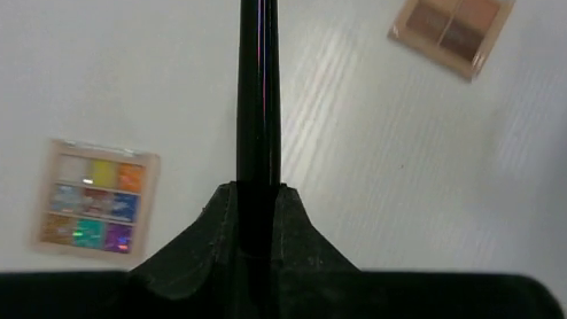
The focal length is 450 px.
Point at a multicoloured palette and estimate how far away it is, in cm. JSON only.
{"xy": [96, 189], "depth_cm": 28.9}
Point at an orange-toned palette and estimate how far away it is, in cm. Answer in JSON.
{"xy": [451, 18], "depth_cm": 31.6}
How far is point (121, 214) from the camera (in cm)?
28.8
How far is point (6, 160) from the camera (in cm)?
29.0
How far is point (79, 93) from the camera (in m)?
0.30
